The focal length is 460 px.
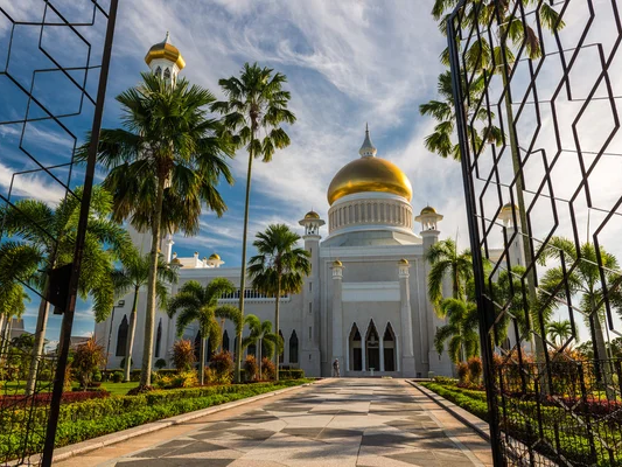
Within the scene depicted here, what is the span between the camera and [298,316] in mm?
35329

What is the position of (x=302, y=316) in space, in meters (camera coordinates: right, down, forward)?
(-0.63, 6.34, 34.68)

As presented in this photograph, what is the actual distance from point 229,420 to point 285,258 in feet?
46.2

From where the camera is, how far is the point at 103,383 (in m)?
22.3

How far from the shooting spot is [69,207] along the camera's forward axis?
421 inches

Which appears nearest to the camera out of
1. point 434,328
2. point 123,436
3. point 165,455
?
point 165,455

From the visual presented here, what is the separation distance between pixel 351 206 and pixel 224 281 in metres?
20.9

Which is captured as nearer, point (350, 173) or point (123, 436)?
point (123, 436)

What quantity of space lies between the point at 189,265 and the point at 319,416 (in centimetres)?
3913

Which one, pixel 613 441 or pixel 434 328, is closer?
pixel 613 441

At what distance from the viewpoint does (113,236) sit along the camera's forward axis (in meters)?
12.6

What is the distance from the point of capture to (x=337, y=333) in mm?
32476

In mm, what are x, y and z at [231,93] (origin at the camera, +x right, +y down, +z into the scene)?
(-3272, -5740, 18708)

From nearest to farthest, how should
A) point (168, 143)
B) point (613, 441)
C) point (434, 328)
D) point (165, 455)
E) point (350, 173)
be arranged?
point (613, 441)
point (165, 455)
point (168, 143)
point (434, 328)
point (350, 173)

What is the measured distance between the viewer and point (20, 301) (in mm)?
13396

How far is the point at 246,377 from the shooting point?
22.0m

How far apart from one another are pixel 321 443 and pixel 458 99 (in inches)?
199

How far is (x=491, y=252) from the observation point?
35585 mm

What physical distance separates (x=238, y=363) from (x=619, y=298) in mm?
13318

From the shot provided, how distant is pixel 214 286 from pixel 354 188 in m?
22.4

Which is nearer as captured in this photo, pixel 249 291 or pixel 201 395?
pixel 201 395

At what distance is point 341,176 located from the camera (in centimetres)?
4147

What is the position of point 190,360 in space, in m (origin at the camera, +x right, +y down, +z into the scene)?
(-5.16, 5.44, 19.45)
